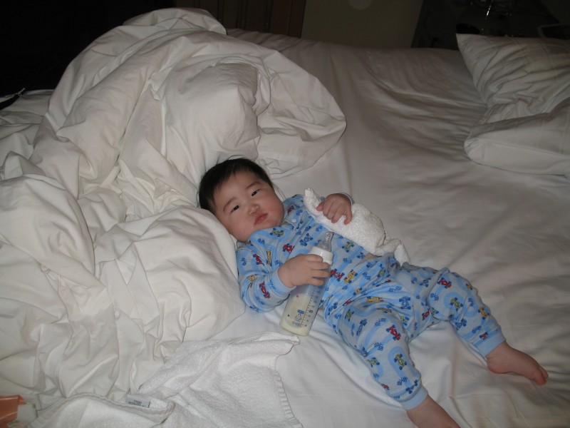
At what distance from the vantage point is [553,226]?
130cm

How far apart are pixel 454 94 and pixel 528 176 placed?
22.0 inches

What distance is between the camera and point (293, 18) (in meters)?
3.19

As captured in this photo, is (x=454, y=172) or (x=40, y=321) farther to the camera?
(x=454, y=172)

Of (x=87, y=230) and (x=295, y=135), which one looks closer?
(x=87, y=230)

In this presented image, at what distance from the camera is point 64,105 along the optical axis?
1240mm

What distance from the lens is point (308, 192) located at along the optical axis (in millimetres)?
1227

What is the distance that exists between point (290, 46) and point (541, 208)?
132 cm

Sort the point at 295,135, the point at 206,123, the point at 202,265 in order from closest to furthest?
the point at 202,265
the point at 206,123
the point at 295,135

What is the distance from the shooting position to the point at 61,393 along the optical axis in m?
0.84

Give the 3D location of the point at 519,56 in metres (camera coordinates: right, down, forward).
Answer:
(0.97, -0.65, 1.66)

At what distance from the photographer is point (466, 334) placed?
1021 millimetres

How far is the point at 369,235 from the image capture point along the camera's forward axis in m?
1.16

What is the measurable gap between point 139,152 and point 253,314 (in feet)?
1.87

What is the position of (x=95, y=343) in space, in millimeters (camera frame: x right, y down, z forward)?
(-418, 285, 883)

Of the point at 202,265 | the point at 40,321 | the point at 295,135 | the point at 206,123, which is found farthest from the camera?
the point at 295,135

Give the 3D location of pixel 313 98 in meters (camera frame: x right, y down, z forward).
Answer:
(0.11, -0.45, 1.57)

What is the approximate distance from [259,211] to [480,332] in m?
0.68

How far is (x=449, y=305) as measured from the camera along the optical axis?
105cm

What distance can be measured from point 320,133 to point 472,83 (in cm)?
91

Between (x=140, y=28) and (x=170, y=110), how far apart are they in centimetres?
41

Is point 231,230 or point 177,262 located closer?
point 177,262

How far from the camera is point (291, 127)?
1.51 m
